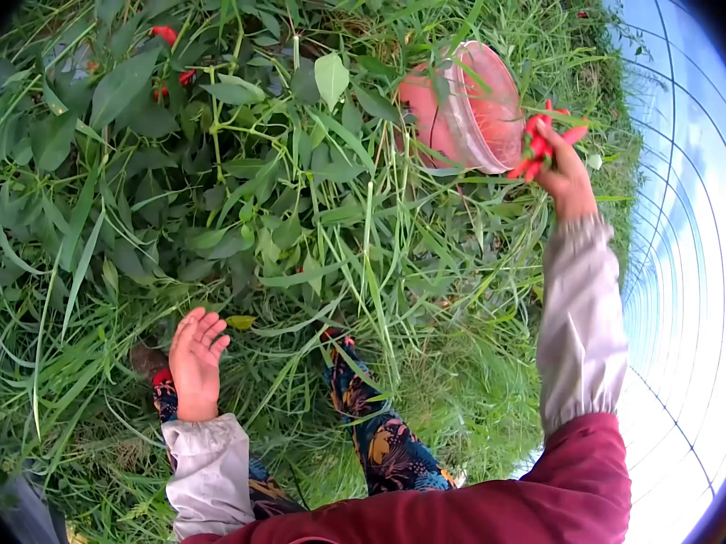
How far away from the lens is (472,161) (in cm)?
49.0

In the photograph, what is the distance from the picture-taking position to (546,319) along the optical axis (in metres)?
0.282

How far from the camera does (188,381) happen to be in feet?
0.980

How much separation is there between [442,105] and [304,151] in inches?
12.52

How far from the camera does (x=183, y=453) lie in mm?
247

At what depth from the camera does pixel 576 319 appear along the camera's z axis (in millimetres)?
250

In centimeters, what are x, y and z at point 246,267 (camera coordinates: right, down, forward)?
(-19.5, -0.8, 44.2)

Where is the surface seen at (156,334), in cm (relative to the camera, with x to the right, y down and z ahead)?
(-59.0, 17.9, 62.6)

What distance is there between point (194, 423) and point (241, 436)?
2.69 inches

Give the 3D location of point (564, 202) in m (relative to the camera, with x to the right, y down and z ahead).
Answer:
(0.266, -0.091, 0.289)

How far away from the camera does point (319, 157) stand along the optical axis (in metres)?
0.296

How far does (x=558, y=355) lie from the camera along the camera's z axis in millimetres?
240

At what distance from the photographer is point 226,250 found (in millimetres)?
328

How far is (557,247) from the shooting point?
11.43 inches

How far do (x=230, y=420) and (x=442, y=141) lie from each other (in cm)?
60.8
